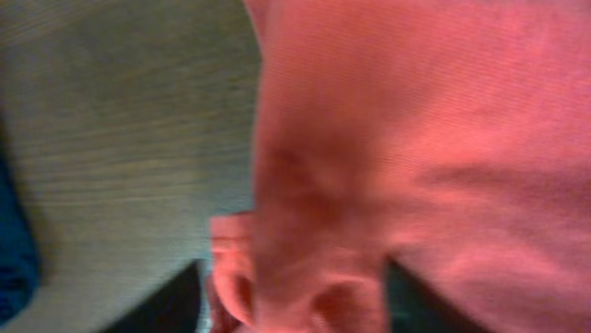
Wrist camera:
In the image, the sideways direction away from the dark navy garment at (x=19, y=262) for the gripper is right.
For the dark navy garment at (x=19, y=262) to get to the cloth at (x=423, y=129), it must be dragged across the image to the right.
In image terms, the vertical direction the cloth at (x=423, y=129) must move to reach the dark navy garment at (x=19, y=262) is down.
Camera depth of the cloth at (x=423, y=129) relative to the dark navy garment at (x=19, y=262): closer.
